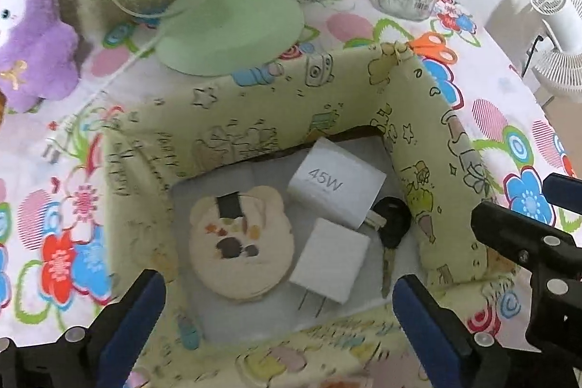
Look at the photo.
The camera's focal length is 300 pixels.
Operator: Which way along the image's horizontal axis does the white square block at column 329, row 264 need to go to meet the pale yellow cartoon-print fabric box at column 194, row 131? Reply with left or right. Return JSON.
Robot: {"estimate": "left"}
Operator: On the screen, which way vertically is the white square block at column 329, row 264 from the pale yellow cartoon-print fabric box at column 194, row 131? Up or down? Return JSON.
Robot: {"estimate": "down"}
Operator: The gripper's maximum opening is 20 millimeters. Is the white square block at column 329, row 264 too wide to go between the fingers? Return JSON.
Robot: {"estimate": true}
